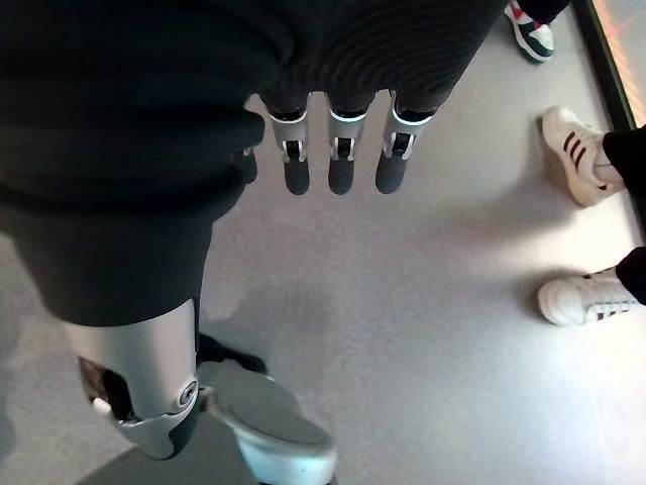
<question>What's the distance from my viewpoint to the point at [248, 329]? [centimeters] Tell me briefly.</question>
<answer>54.7 cm or so.</answer>
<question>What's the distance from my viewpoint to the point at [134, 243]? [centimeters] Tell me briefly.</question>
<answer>6.8 cm or so.</answer>
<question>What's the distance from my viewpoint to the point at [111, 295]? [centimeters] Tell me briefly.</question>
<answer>7.3 cm or so.</answer>
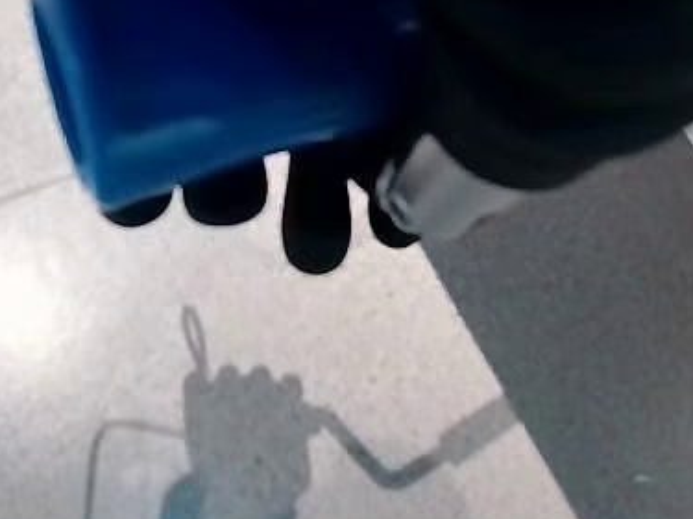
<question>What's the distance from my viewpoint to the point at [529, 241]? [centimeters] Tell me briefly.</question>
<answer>47.5 cm or so.</answer>
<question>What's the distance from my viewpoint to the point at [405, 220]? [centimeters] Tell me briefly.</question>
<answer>11.4 cm or so.</answer>
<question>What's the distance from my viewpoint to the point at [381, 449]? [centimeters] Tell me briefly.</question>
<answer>37.4 cm or so.</answer>
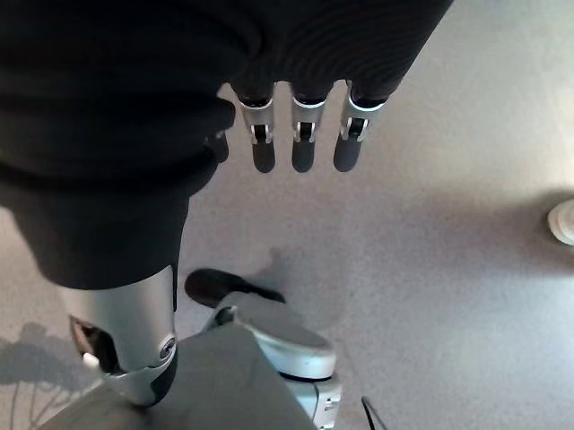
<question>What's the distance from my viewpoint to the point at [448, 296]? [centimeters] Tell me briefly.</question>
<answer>59.2 cm or so.</answer>
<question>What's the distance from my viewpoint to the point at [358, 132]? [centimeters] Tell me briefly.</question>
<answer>15.3 cm or so.</answer>
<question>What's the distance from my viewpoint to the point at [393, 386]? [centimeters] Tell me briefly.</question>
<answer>55.9 cm or so.</answer>
